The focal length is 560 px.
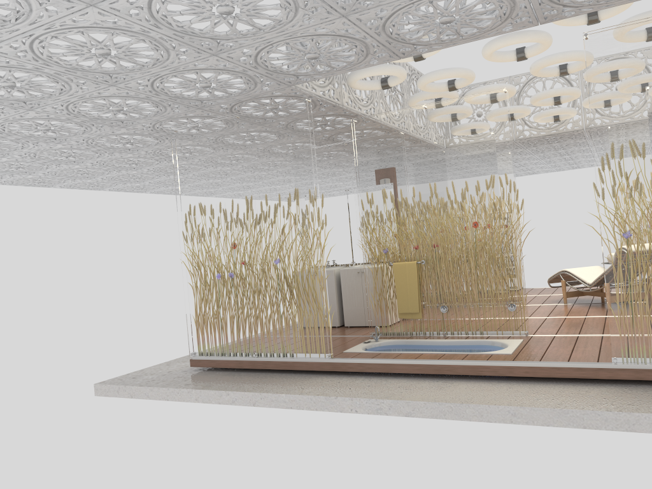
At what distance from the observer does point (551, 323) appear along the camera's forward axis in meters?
6.58

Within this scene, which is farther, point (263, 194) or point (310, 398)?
point (263, 194)

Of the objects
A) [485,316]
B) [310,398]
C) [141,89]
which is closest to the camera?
[310,398]

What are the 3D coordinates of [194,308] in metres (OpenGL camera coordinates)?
(-1.48, -0.72, -6.36)

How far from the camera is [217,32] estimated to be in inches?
169

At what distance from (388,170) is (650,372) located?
11.1 feet

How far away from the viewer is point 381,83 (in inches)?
272

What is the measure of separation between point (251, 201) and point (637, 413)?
393cm

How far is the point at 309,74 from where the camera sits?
5.47 meters

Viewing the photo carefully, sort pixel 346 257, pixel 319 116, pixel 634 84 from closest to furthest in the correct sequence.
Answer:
1. pixel 634 84
2. pixel 319 116
3. pixel 346 257

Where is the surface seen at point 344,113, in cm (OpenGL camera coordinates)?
(24, 168, -723)

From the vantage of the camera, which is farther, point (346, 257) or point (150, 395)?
point (346, 257)

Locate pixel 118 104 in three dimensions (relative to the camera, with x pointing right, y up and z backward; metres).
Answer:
(-2.18, 1.47, -5.94)

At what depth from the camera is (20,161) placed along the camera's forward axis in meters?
8.49

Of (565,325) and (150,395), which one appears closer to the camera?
(150,395)

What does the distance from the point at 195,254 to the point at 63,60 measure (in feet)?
8.08

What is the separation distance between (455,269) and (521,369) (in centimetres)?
168

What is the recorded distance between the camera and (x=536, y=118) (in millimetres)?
9802

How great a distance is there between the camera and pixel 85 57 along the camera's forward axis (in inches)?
178

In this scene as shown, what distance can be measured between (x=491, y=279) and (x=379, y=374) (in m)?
1.64

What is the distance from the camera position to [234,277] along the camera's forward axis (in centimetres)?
608

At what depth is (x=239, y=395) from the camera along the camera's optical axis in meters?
5.27

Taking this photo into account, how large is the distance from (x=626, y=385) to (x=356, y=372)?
94.6 inches
